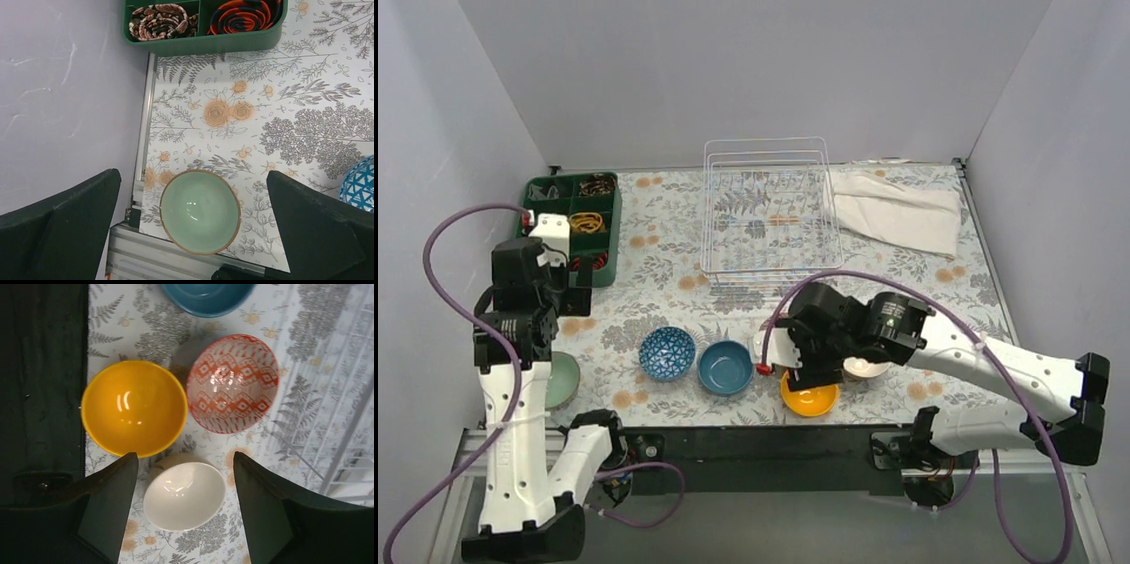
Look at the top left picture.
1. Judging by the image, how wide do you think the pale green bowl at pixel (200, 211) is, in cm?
about 11.9 centimetres
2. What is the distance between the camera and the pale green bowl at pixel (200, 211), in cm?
about 39.1 centimetres
